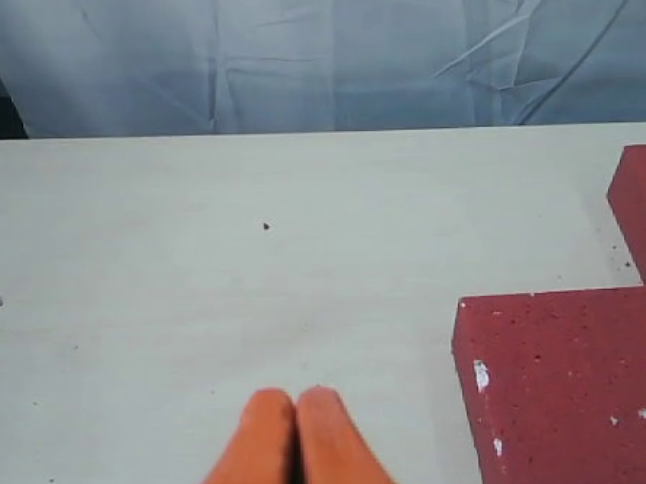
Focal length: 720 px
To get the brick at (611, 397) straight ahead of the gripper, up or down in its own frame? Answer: down
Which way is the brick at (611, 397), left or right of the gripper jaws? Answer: right
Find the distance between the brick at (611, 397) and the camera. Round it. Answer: approx. 0.37 m
